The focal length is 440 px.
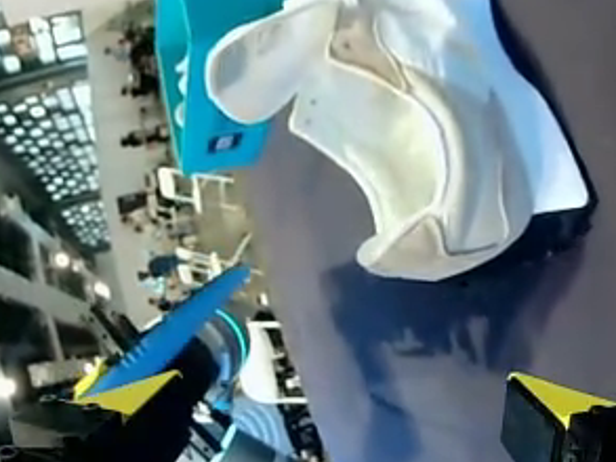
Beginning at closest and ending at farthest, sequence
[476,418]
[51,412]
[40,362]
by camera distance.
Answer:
[51,412]
[476,418]
[40,362]

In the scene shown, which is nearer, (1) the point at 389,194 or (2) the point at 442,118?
(2) the point at 442,118

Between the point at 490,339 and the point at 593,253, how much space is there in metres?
0.126

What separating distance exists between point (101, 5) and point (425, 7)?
6743mm

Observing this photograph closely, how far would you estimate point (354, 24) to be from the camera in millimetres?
209

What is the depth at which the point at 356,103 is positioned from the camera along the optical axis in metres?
0.261

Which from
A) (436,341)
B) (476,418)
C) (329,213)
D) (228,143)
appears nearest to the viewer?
(476,418)

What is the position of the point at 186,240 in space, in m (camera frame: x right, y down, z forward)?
(-1.793, 0.143, 6.331)

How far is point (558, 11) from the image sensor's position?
18.8 centimetres

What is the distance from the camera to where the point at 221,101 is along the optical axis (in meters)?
0.237

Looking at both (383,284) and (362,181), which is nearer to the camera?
(362,181)

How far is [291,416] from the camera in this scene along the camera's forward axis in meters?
3.304

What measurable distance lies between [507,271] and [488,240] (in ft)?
0.325

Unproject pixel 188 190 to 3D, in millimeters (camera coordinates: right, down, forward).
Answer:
(-1404, -471, 5027)

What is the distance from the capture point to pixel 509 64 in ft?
0.740

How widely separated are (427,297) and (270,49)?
0.854ft

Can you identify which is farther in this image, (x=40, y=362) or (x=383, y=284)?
(x=40, y=362)

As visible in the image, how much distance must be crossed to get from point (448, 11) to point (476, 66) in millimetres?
37

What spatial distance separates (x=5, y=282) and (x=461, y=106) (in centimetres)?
808.5

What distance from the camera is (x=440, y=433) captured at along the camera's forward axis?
415mm

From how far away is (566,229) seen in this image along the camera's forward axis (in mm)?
224

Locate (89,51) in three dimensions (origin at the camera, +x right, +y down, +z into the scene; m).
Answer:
(-3.754, -2.975, 6.387)

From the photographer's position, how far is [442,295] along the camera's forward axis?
36.0cm
